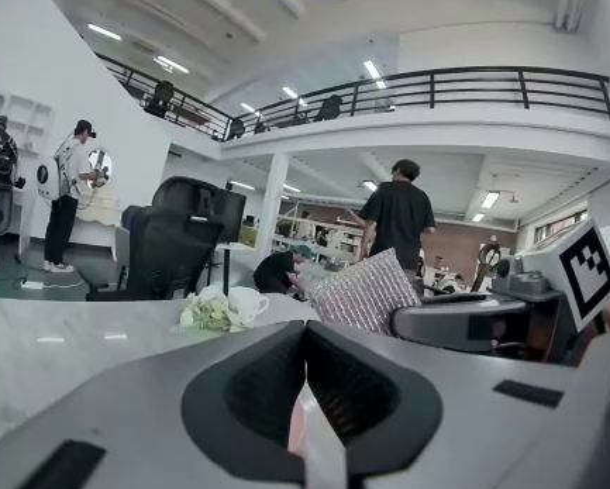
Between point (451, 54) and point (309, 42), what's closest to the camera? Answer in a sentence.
Point (451, 54) is the nearer one.
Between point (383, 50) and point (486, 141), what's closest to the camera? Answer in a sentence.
Point (486, 141) is the nearer one.
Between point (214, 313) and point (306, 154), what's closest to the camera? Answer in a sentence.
Point (214, 313) is the nearer one.
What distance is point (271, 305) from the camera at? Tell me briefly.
Roughly 0.83 metres.
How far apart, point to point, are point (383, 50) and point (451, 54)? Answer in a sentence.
The distance is about 1.26 metres.
